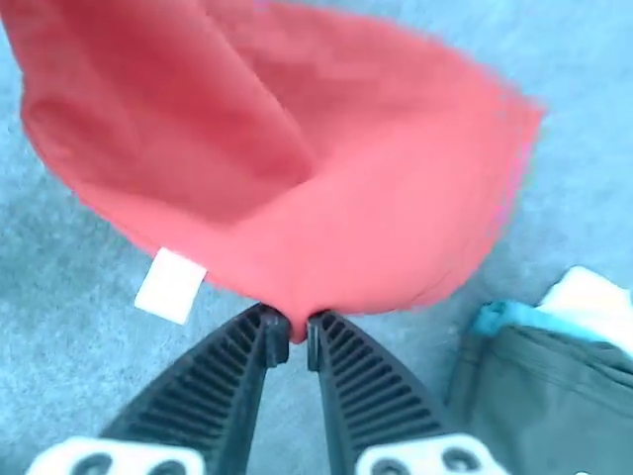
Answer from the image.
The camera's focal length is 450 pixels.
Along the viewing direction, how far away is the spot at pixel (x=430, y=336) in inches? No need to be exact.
Roughly 12 inches
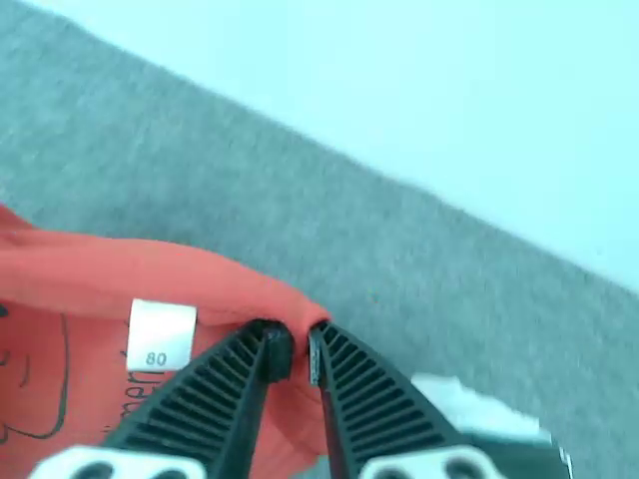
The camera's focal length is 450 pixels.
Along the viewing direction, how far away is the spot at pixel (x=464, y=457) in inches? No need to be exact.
Roughly 3 inches
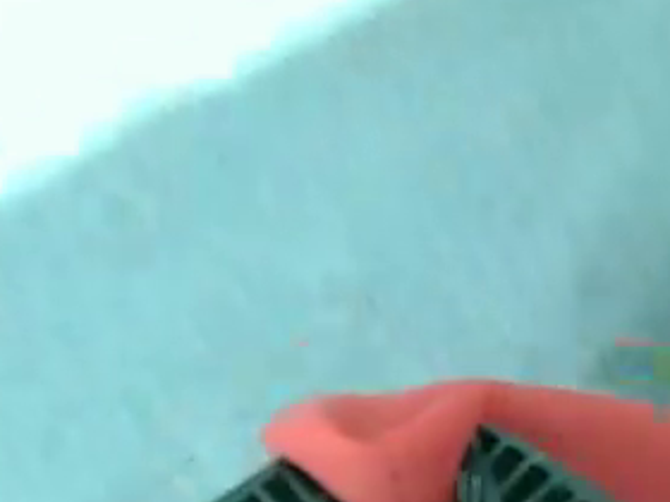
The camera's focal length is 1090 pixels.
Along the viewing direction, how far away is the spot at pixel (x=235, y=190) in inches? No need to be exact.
Roughly 17 inches
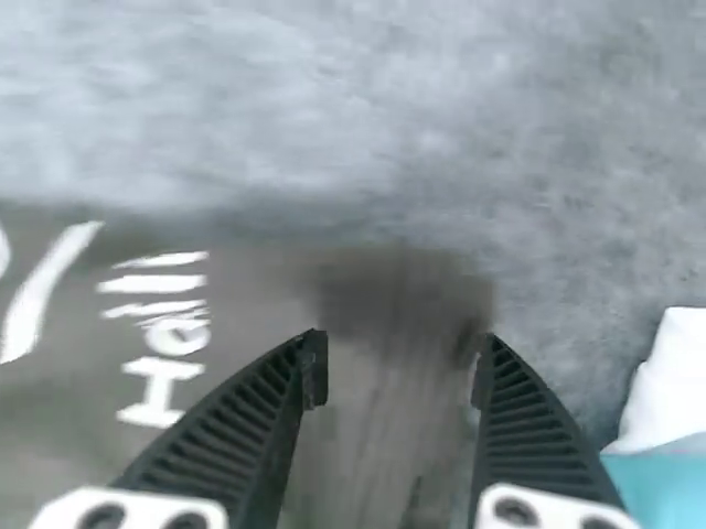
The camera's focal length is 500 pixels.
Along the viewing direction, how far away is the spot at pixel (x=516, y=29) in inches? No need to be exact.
Roughly 5 inches
